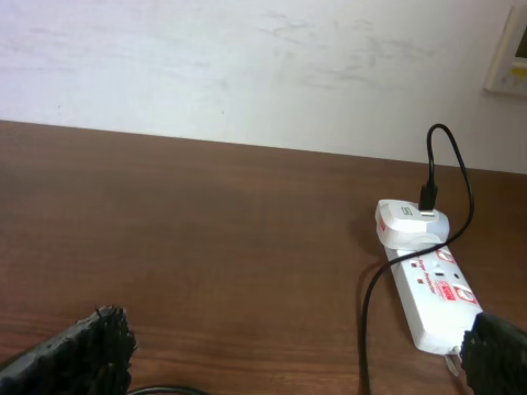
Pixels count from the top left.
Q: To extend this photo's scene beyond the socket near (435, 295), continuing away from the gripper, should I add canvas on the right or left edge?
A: right
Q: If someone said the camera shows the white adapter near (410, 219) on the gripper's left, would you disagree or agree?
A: disagree
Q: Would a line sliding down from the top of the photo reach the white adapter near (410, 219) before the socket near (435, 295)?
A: yes
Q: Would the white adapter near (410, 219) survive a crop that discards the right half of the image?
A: no
